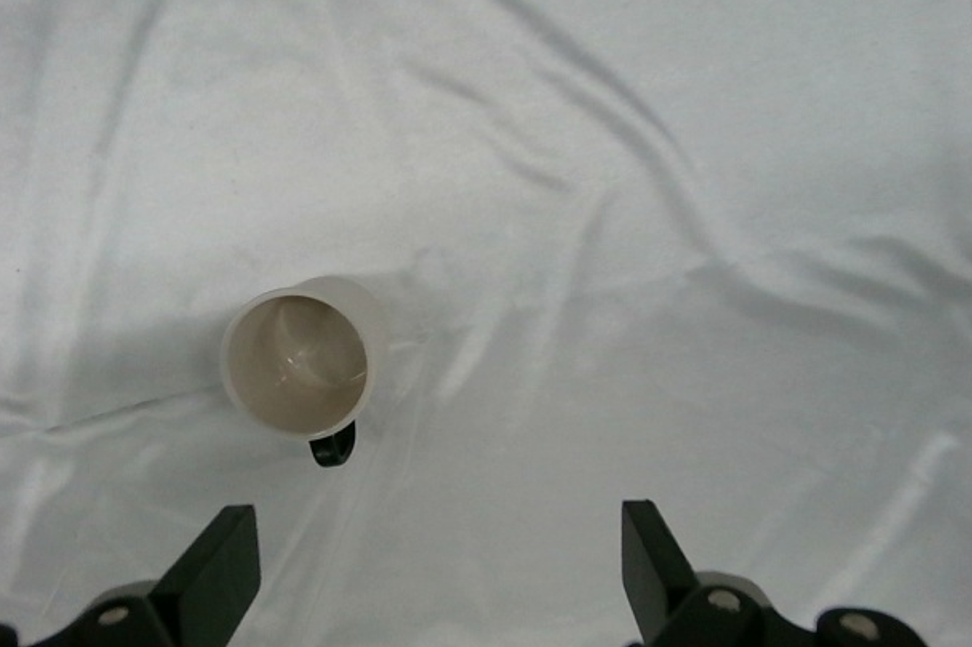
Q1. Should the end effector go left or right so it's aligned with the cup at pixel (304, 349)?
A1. Left

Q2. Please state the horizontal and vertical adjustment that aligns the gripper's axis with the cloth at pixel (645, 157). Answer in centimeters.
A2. Right: 12.6 cm and up: 11.8 cm

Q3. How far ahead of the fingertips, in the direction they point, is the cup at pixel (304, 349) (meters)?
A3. 0.287 m

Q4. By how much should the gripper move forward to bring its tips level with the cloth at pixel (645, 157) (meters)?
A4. 0.282 m

